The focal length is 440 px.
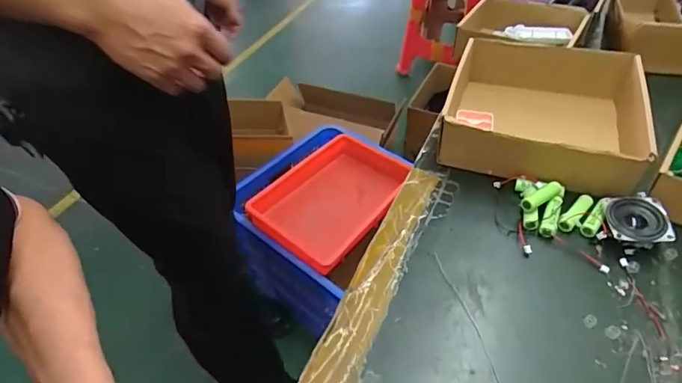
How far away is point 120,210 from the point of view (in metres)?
0.563

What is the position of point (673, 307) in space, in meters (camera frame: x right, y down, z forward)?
(0.288, 0.101, 0.381)

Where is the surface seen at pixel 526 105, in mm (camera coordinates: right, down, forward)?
(265, -123, 628)

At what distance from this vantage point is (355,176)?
1.077m

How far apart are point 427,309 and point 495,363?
0.228 ft

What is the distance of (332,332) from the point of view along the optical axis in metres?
0.386

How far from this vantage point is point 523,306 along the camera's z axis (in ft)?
1.293

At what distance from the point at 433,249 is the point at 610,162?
7.65 inches

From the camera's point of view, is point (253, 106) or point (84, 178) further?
point (253, 106)

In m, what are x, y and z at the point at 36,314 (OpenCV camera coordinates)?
(-0.212, 0.086, 0.306)

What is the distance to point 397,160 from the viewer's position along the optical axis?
43.21 inches

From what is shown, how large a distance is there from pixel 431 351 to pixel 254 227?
649 millimetres

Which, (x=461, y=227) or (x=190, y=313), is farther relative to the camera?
(x=190, y=313)

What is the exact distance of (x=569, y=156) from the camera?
44.4 cm

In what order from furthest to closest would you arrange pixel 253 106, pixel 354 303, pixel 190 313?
pixel 253 106
pixel 190 313
pixel 354 303

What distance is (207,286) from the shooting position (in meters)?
0.629

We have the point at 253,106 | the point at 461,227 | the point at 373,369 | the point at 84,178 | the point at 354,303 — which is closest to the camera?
the point at 373,369

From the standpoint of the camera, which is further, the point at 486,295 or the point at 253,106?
the point at 253,106

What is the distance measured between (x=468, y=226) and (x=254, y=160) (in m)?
0.830

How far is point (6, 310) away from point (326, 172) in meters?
0.790

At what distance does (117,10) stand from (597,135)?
59.2 cm

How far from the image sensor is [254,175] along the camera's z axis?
1.056 metres

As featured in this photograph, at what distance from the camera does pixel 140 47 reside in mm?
391
